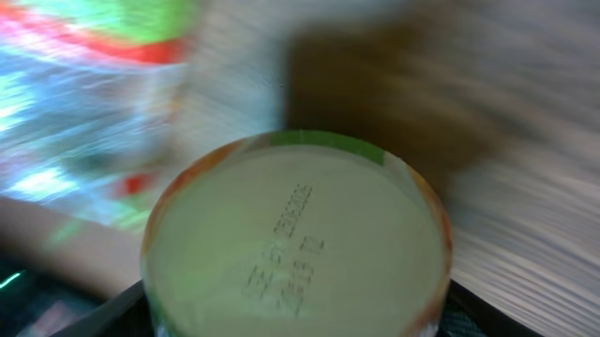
(1) Let me know the depth of the surface at (166, 17). Answer in centimetres. Digits only.
Solution: 8.0
(2) Let me know the depth of the surface at (296, 57). Answer in centimetres. Digits only.
Solution: 9.4
(3) Let me know the depth of the surface at (308, 224). Answer in centimetres. Digits only.
Solution: 7.0
(4) Let me know the depth of the surface at (164, 98). Answer in centimetres. Digits only.
Solution: 11.7
(5) Let me know the depth of the surface at (534, 266). Answer in centimetres. Digits only.
Solution: 11.8
